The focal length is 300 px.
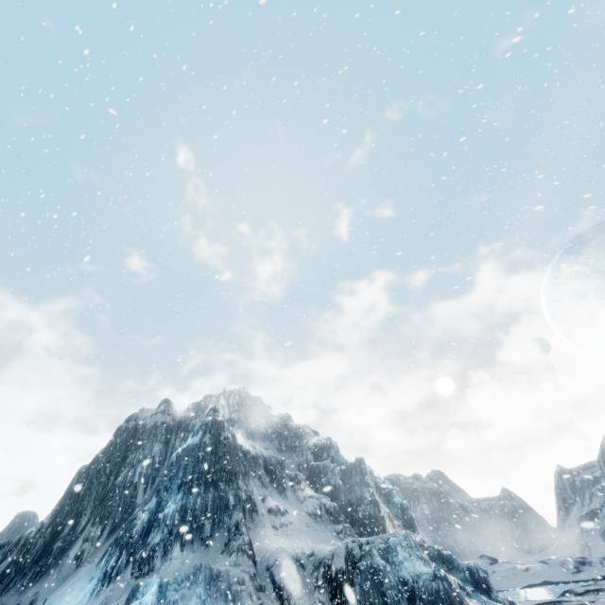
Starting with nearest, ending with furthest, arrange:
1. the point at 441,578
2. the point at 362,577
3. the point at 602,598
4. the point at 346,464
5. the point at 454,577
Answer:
the point at 441,578
the point at 362,577
the point at 454,577
the point at 602,598
the point at 346,464

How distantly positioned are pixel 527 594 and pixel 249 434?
40711 millimetres

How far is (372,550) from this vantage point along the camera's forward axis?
59.5 ft

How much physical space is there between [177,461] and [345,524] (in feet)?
55.9

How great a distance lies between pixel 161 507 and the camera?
83.5 ft

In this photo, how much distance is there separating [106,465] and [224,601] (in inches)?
1116

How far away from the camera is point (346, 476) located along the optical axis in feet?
120

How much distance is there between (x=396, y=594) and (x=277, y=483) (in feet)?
63.6

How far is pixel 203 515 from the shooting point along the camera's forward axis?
81.4ft

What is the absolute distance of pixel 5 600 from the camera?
24719 mm

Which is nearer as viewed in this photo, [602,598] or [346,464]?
[602,598]

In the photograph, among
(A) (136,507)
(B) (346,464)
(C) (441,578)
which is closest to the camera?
(C) (441,578)

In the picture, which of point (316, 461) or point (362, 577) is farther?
point (316, 461)

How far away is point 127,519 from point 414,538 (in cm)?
2762

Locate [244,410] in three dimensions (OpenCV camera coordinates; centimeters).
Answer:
(-888, 1653, 4619)

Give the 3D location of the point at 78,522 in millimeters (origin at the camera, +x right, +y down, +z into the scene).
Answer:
(-22368, 21990, 30266)

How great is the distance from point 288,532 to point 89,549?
18637mm

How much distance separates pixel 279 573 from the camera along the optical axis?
1802 cm

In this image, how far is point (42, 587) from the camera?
24906mm

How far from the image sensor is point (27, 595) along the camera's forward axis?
24609 millimetres

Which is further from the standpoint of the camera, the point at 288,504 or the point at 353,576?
the point at 288,504

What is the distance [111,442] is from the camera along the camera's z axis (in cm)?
3812

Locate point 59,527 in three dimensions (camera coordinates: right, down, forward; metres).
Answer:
(-24.38, 22.49, 30.30)
